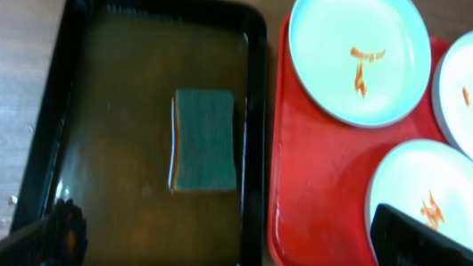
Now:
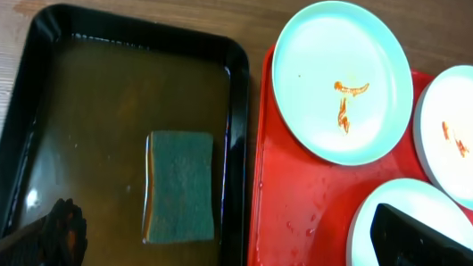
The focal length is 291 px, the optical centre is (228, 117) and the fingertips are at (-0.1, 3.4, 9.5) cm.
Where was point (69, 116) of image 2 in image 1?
[102, 80]
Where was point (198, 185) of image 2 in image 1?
[220, 139]
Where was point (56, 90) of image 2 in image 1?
[90, 56]
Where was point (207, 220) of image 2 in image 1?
[230, 172]
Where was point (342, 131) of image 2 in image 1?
[359, 95]
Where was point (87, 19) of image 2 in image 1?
out of view
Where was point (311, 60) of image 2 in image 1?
[326, 27]
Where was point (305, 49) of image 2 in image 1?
[320, 17]
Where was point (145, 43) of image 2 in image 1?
[168, 13]
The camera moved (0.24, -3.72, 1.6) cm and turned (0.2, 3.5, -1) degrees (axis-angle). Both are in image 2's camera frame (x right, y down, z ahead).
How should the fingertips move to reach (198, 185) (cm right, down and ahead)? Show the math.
Same point in image 1: (220, 139)
Lens distortion: small
With the camera's turn undone = (220, 139) rotated by (-0.2, -3.5, 1) degrees = (202, 140)
Shift in y = 140 - 185 = -45 px
Pixels from centre = 140 - 117 = 23 px
Depth = (focal length * move down - pixels from centre * move ahead) / shift = (291 * (-3.72) - 23 * 1.6) / (-45) = (-1082.52 - 36.8) / (-45) = -1119.32 / (-45) = 24.9 cm
Right of the camera = (x - centre x) * depth / focal length = (198 - 228) * 24.9 / 291 = -2.6 cm
Down from the camera = (y - centre y) * depth / focal length = (185 - 117) * 24.9 / 291 = 5.8 cm
From the fingertips = (right, down, depth) - fingertips = (-2.6, 5.8, 24.9) - (-0.1, 3.4, 9.5) = (-2.5, 2.4, 15.4) cm
Would the fingertips close on that exact spot? no
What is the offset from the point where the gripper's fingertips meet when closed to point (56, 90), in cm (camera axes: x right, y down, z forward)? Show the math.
Same point in image 1: (90, 56)
Lens distortion: small
With the camera's turn undone = (90, 56) rotated by (-0.2, -3.5, 1) degrees = (69, 53)
Shift in y = 53 - 90 = -37 px
Pixels from centre = 53 - 117 = -64 px
Depth = (focal length * move down - pixels from centre * move ahead) / shift = (291 * (-3.72) - (-64) * 1.6) / (-37) = (-1082.52 - (-102.4)) / (-37) = -980.12 / (-37) = 26.5 cm
Right of the camera ≈ -15.9 cm
Down from the camera ≈ -2.5 cm
From the fingertips = (right, down, depth) - fingertips = (-15.9, -2.5, 26.5) - (-0.1, 3.4, 9.5) = (-15.8, -5.9, 17.0) cm
Would the fingertips close on that exact spot? no
